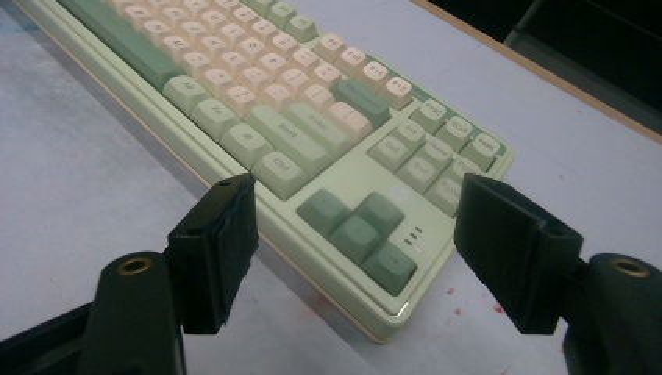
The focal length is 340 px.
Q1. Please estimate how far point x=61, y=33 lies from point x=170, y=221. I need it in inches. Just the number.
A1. 5.6

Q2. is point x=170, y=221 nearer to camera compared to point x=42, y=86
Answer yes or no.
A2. Yes.

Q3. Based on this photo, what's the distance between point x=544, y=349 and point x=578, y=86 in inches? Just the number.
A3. 63.9

